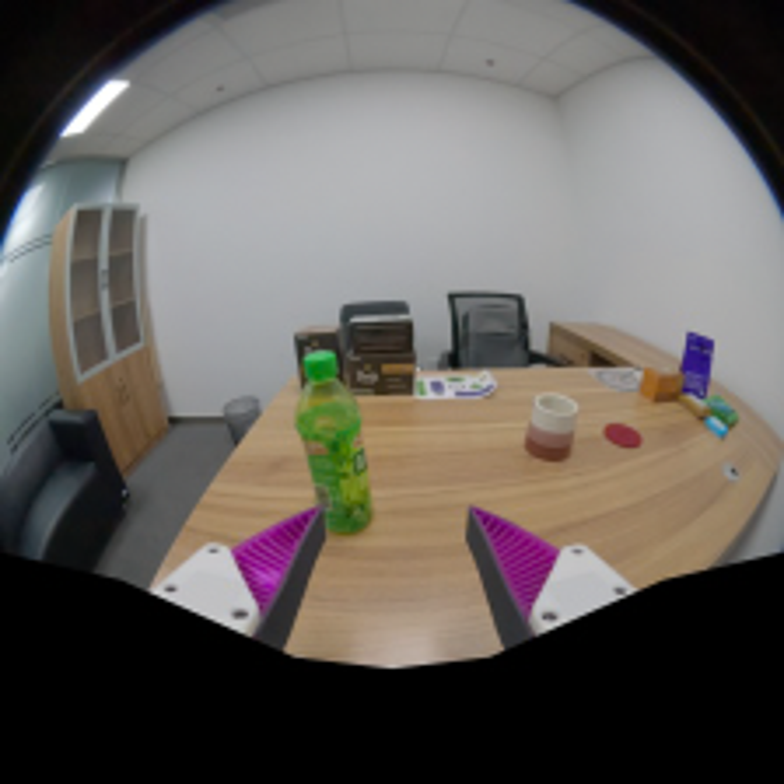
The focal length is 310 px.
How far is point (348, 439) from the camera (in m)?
0.271
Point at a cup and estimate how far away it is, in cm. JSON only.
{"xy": [554, 425], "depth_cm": 39.5}
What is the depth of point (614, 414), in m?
0.528
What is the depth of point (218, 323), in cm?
187.8
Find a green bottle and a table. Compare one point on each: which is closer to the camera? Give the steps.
Green bottle: pixel (334, 446), depth ~ 26.6 cm
Table: pixel (439, 491), depth ~ 38.3 cm
Depths: 26.6 < 38.3
Closer: green bottle
